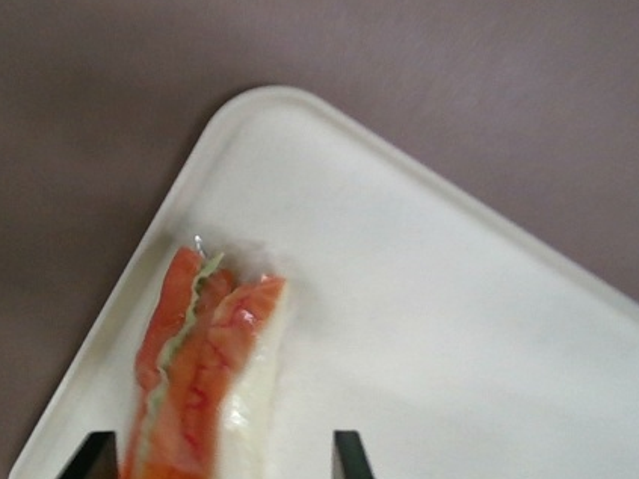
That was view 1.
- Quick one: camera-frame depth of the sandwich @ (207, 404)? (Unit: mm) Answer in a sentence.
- From where the picture was taken, the sandwich @ (207, 404) is about 224 millimeters away.
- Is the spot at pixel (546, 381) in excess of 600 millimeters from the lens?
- No
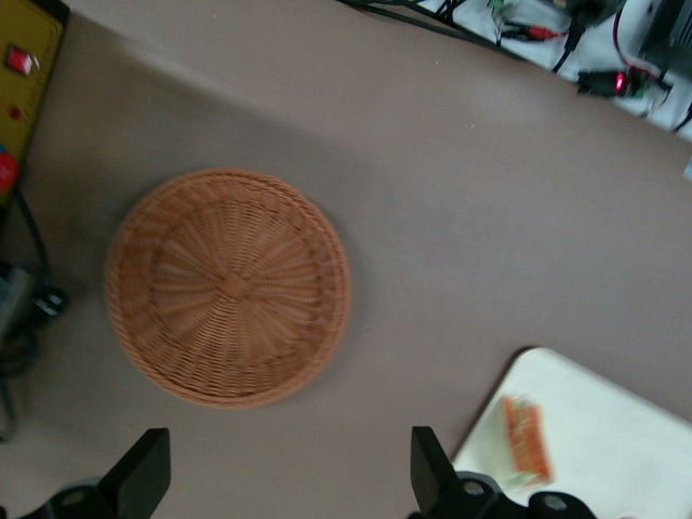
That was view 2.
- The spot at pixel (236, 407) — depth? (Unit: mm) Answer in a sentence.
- The spot at pixel (236, 407) appears at a camera distance of 523 millimeters.
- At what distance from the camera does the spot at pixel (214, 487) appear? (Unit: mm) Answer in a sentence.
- The camera is separated from the spot at pixel (214, 487) by 587 millimeters.
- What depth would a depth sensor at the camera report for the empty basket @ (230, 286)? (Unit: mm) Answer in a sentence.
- Seen from the camera, the empty basket @ (230, 286) lies at a depth of 541 millimeters.
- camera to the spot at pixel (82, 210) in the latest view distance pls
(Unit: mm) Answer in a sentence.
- The range from the camera to the spot at pixel (82, 210) in the latest view is 534 millimeters.
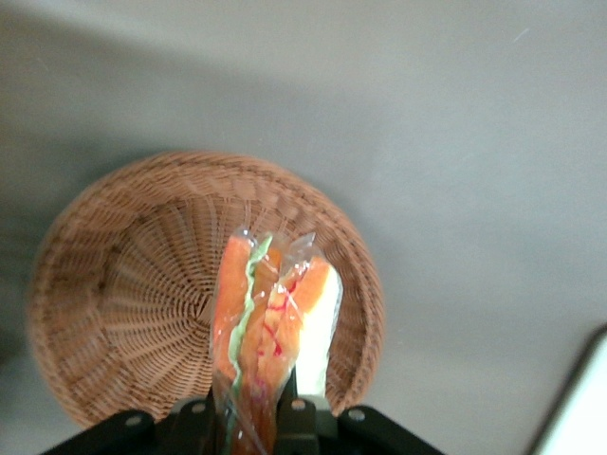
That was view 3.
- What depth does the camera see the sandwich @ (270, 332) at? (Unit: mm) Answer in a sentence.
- From the lens, the sandwich @ (270, 332) is about 141 millimeters away.
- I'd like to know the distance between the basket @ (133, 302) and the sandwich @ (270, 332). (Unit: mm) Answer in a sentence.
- Measured point to point, the basket @ (133, 302) and the sandwich @ (270, 332) are 244 millimeters apart.
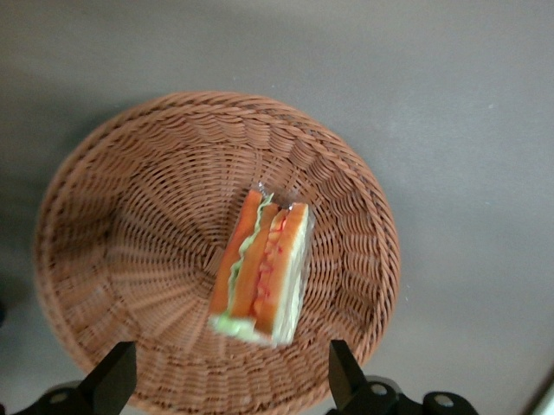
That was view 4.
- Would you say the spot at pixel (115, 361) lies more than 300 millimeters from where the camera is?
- No
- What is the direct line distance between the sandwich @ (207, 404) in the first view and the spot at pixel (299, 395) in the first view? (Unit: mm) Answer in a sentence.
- The straight-line distance between the sandwich @ (207, 404) in the first view and the spot at pixel (299, 395) in the first view is 78 millimeters.
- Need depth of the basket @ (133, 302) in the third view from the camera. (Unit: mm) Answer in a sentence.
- The basket @ (133, 302) in the third view appears at a camera distance of 336 millimeters.
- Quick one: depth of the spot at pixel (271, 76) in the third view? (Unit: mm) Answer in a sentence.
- The camera sees the spot at pixel (271, 76) in the third view at a depth of 318 millimeters.
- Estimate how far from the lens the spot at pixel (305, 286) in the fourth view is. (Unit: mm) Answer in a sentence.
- From where the picture was taken, the spot at pixel (305, 286) in the fourth view is about 307 millimeters away.
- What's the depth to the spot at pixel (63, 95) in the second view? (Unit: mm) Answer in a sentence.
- Relative to the camera, the spot at pixel (63, 95) in the second view sits at a depth of 516 millimeters.
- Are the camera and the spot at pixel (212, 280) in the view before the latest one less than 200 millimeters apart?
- No
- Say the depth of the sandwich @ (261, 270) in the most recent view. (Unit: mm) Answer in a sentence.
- The camera is separated from the sandwich @ (261, 270) in the most recent view by 220 millimeters.
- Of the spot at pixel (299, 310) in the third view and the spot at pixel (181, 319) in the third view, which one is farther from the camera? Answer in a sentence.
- Of the pair the spot at pixel (181, 319) in the third view and the spot at pixel (299, 310) in the third view, the one farther out is the spot at pixel (181, 319) in the third view.
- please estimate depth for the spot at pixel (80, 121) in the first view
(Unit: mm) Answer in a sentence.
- The z-distance from the camera to the spot at pixel (80, 121) in the first view is 252 millimeters.
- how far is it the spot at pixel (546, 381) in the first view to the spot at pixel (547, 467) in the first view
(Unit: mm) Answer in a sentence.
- Between the spot at pixel (546, 381) in the first view and the spot at pixel (547, 467) in the first view, the distance is 51 millimeters.
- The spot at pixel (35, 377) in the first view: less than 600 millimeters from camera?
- Yes
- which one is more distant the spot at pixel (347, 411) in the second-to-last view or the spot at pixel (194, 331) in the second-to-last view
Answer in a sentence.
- Given the spot at pixel (347, 411) in the second-to-last view and the spot at pixel (194, 331) in the second-to-last view, the farther one from the lens is the spot at pixel (194, 331) in the second-to-last view.
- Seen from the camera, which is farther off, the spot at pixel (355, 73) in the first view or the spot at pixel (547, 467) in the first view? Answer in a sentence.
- Of the pair the spot at pixel (355, 73) in the first view and the spot at pixel (547, 467) in the first view, the one farther out is the spot at pixel (547, 467) in the first view.
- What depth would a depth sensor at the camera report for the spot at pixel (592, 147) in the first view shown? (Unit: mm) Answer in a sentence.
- In camera coordinates, the spot at pixel (592, 147) in the first view shown has a depth of 266 millimeters.
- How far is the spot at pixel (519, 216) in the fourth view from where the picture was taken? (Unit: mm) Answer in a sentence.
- Measured from the camera, the spot at pixel (519, 216) in the fourth view is 321 millimeters away.
